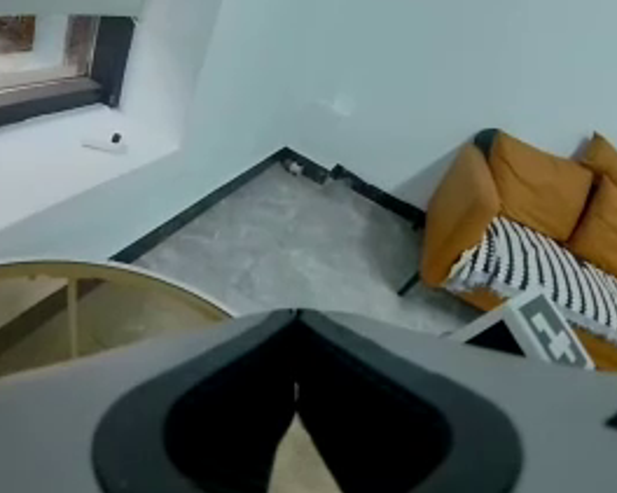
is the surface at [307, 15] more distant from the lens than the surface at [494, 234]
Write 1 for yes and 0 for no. 0
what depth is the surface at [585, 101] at 1.29m
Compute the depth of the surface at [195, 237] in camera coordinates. 1.22m
